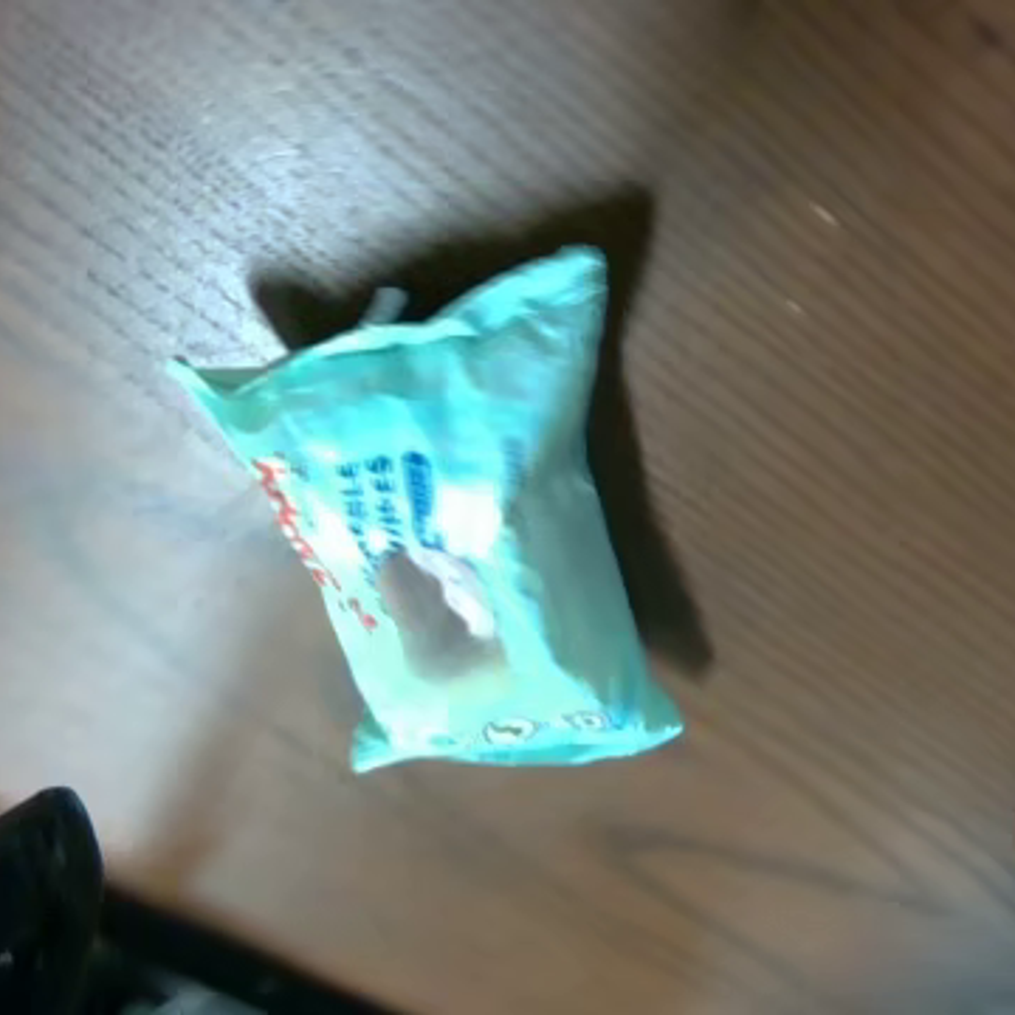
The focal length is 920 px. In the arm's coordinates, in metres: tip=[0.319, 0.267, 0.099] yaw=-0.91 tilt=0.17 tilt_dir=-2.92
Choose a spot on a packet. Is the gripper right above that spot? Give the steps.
Packet: at (404, 432)
Going straight down, the gripper lands at: (566, 449)
Offset right in the picture ~ -0.028 m
Offset up in the picture ~ 0.005 m
Picture right, in the arm's axes = (cos(yaw), sin(yaw)) = (cos(-0.91), sin(-0.91)) = (0.614, -0.790)
Picture up, in the arm's axes = (-sin(yaw), cos(yaw)) = (0.790, 0.614)
Move = offset right * picture right + offset up * picture up = -0.028 * (0.614, -0.790) + 0.005 * (0.790, 0.614) = (-0.013, 0.025) m
Goal = tip + move = (0.319, 0.267) + (-0.013, 0.025) = (0.306, 0.292) m
Length of the move = sqrt((-0.013)**2 + 0.025**2) = 0.028 m
Lined up (within 0.02 m)? 0.028 >= 0.02, so no
